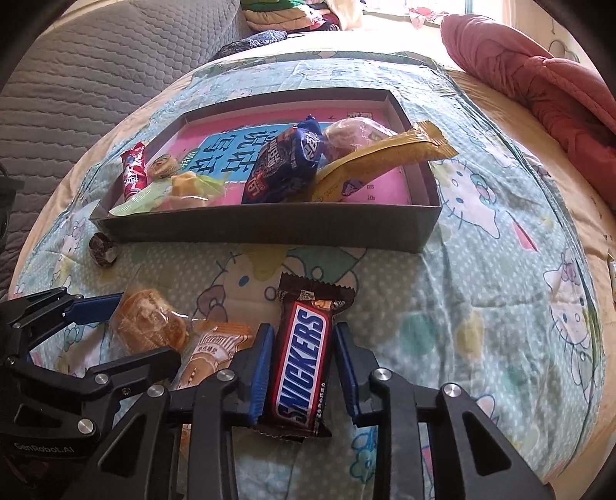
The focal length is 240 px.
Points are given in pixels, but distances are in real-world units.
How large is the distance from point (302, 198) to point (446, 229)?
0.329 feet

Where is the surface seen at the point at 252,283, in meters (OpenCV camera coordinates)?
(-0.032, 0.008, 0.141)

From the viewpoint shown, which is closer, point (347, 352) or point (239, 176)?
point (347, 352)

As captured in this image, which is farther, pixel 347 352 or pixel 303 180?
pixel 303 180

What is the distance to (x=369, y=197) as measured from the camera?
159 mm

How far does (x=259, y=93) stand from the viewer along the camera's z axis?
33.2cm

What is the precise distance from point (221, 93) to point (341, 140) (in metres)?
0.399

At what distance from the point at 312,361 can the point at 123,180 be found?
9.65 inches

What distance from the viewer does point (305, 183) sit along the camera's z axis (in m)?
0.134

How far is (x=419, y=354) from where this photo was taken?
0.104 meters

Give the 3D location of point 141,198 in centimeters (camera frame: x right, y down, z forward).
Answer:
(-14.1, -6.2, 16.2)

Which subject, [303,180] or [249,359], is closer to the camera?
[249,359]

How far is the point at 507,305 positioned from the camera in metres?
0.107

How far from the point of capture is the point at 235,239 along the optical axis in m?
0.157

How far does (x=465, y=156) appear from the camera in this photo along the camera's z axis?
0.630ft

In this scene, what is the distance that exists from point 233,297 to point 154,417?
9.0 cm

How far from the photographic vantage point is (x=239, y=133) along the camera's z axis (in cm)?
24.6

